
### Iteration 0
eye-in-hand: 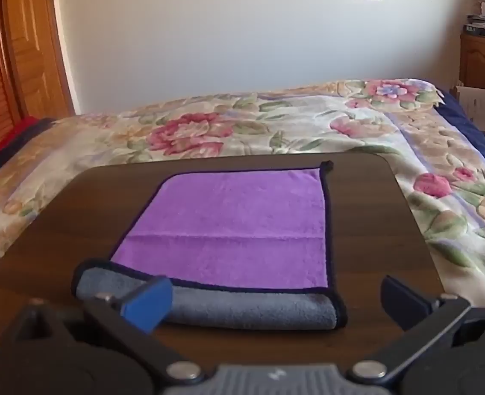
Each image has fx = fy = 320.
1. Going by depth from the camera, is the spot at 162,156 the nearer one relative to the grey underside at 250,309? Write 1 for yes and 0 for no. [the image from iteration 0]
0

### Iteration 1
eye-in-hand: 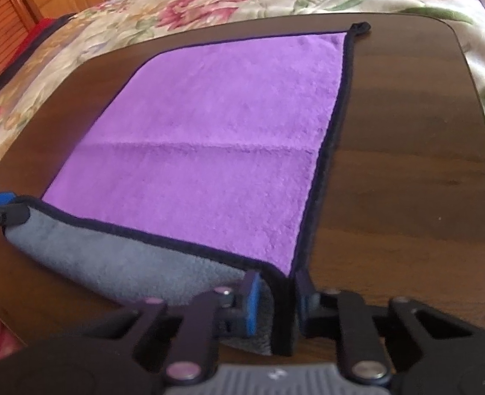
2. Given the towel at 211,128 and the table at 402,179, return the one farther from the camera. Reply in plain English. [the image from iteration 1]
The towel is deeper.
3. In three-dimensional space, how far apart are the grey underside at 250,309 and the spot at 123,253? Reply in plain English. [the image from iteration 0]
Estimated: 213 mm.
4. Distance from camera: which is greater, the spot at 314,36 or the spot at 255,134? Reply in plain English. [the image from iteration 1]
The spot at 314,36 is the more distant one.
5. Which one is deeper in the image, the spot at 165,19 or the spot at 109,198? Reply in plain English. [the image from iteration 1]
That's the spot at 165,19.
